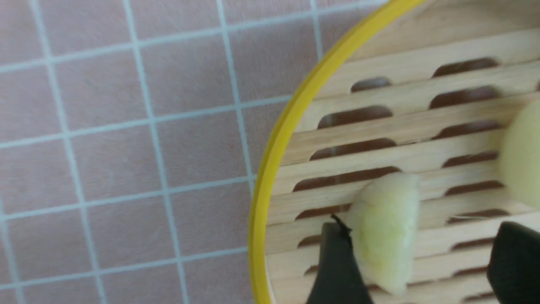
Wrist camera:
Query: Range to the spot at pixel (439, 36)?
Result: That's 0.180 metres.
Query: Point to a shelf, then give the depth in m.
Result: I can't tell, because I don't see any shelf.
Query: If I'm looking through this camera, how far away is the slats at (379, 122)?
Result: 0.187 metres from the camera.
